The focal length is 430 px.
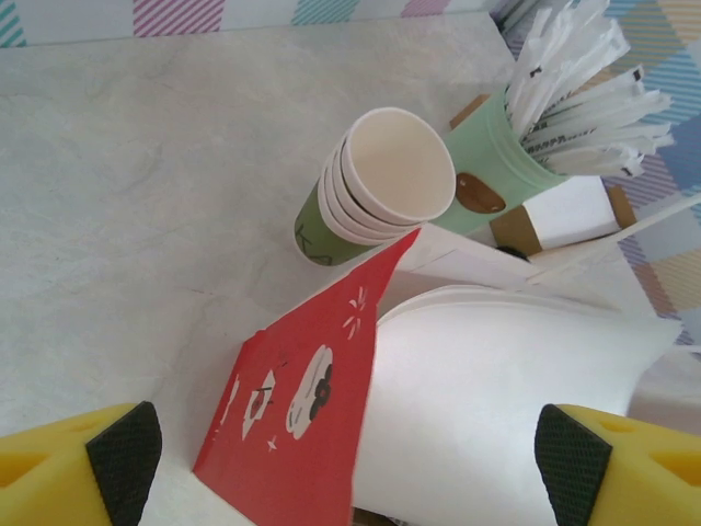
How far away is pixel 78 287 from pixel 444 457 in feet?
0.960

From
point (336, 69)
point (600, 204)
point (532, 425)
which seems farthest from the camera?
point (600, 204)

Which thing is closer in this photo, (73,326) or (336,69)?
(73,326)

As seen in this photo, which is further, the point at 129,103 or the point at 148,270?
the point at 129,103

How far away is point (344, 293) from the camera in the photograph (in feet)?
0.597

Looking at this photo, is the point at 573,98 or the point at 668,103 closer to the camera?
the point at 668,103

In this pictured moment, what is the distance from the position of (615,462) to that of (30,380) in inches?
14.03

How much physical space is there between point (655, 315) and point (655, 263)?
0.097m

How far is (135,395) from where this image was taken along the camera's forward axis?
32.5cm

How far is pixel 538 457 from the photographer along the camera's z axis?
0.094 m

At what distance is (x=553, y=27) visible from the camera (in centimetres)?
32.1

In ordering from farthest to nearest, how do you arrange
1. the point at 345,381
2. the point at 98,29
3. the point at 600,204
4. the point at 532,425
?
the point at 600,204 > the point at 98,29 > the point at 532,425 > the point at 345,381

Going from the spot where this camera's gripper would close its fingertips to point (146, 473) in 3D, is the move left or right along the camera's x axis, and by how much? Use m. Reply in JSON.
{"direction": "left", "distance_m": 0.042}

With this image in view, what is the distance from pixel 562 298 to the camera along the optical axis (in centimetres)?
19.1

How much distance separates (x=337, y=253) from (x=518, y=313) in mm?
198

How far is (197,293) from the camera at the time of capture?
36.7cm

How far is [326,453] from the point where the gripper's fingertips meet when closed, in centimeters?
5.0

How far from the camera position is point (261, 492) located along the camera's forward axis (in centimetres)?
17.6

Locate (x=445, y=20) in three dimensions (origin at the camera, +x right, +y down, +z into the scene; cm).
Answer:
(15.0, -36.3, 63.4)

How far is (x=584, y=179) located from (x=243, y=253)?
1.567 ft

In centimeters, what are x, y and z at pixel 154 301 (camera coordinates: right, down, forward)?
(-15.5, 3.1, 35.1)

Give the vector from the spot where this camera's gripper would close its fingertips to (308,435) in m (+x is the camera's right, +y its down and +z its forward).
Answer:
(-0.014, 0.027, 0.063)

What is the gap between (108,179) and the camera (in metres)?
0.364

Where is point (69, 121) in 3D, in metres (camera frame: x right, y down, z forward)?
(-0.235, -0.123, 0.364)

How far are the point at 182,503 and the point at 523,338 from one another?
27.6 centimetres

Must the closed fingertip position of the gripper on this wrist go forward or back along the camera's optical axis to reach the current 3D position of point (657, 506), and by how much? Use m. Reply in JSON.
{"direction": "back", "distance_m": 0.033}

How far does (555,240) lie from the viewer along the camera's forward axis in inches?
20.84
